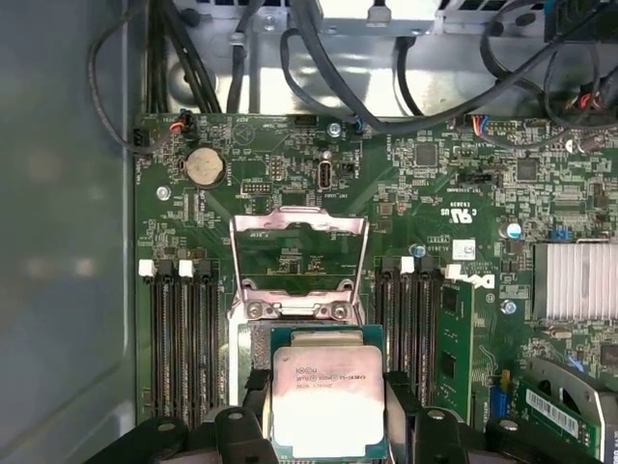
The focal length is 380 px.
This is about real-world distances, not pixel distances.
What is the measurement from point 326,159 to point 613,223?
0.171 metres

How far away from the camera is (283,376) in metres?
0.150

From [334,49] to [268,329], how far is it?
167 mm

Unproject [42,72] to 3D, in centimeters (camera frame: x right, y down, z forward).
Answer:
(-9.7, -6.0, 13.8)

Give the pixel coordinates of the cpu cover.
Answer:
(298, 220)

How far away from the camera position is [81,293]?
166 mm

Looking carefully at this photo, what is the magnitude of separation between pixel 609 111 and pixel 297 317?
0.693 ft

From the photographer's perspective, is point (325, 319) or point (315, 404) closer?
point (315, 404)

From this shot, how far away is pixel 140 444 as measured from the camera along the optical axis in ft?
0.313

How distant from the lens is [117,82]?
7.69 inches

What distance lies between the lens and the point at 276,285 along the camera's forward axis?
21.5 centimetres

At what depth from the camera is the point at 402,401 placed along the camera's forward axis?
126mm

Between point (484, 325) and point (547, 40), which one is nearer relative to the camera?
point (547, 40)

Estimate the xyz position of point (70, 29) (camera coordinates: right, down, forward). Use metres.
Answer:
(-0.097, -0.085, 0.155)

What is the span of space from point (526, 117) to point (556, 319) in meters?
0.114

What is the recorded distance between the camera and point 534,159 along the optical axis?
21.7 cm

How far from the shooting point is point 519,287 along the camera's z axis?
21.8 cm
